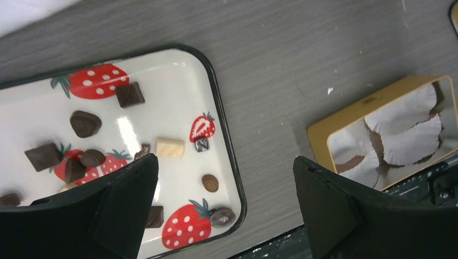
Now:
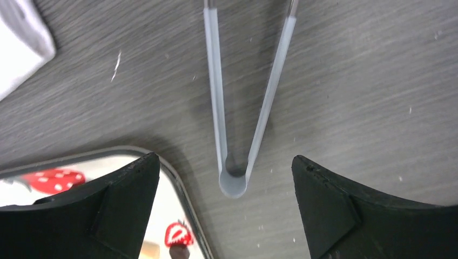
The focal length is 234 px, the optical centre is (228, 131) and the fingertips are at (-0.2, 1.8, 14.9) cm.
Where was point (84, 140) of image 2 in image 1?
[134, 46]
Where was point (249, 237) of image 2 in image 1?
[253, 125]
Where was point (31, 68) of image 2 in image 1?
out of view
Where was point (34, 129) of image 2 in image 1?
[89, 36]
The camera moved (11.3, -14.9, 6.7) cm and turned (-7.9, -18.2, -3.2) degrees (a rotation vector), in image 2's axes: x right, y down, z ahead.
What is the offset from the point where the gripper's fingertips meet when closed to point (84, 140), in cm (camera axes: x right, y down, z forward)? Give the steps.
In image 1: (134, 46)
Lens distortion: small
Without the rotation = (134, 46) rotated by (7.9, 18.2, 3.2) degrees = (216, 12)
Shift in x = 216 - 84 = 132 px
Pixels from centre = 216 - 228 = -12 px
Depth = (focal length · move right - pixels from centre · move ahead) / shift = (234 · 11.3 - (-12) · 6.7) / 132 = (2644.2 - (-80.4)) / 132 = 2724.6 / 132 = 20.6 cm
Right of the camera ≈ -12.8 cm
Down from the camera ≈ 0.9 cm
From the fingertips = (right, down, depth) - fingertips = (-12.8, 0.9, 20.6) - (-0.2, 1.8, 14.9) = (-12.6, -0.9, 5.7) cm
Between the fingers? no
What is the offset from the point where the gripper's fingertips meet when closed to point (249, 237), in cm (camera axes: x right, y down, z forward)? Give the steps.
In image 1: (253, 125)
Lens distortion: small
Without the rotation = (253, 125) rotated by (7.9, 18.2, 3.2) degrees = (336, 94)
Shift in y = 94 - 237 = -143 px
Pixels from centre = 94 - 131 = -37 px
Depth = (focal length · move down - pixels from centre · move ahead) / shift = (234 · (-14.9) - (-37) · 6.7) / (-143) = (-3486.6 - (-247.9)) / (-143) = -3238.7 / (-143) = 22.6 cm
Right of the camera = (x - centre x) · depth / focal length = (249 - 228) · 22.6 / 234 = 2.0 cm
Down from the camera = (y - centre y) · depth / focal length = (237 - 131) · 22.6 / 234 = 10.2 cm
From the fingertips = (right, down, depth) - fingertips = (2.0, 10.2, 22.6) - (-0.2, 1.8, 14.9) = (2.2, 8.4, 7.7) cm
Between the fingers? no
